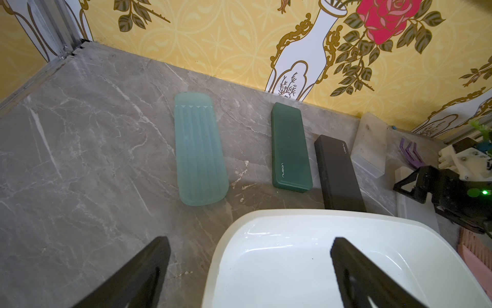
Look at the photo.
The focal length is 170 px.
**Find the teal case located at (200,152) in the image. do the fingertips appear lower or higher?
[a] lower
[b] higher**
a

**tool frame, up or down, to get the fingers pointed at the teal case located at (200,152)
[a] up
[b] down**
b

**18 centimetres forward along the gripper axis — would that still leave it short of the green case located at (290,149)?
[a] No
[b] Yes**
b

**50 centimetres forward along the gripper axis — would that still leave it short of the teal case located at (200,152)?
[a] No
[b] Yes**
a

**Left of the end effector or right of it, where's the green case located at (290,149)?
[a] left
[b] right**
b

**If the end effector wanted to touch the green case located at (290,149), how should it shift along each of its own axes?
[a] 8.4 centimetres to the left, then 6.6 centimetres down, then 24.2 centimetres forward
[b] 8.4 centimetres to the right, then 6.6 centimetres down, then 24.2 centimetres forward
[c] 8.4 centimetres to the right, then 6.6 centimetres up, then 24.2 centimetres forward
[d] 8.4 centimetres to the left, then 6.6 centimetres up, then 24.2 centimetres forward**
b

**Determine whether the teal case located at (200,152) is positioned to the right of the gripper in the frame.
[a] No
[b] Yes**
a

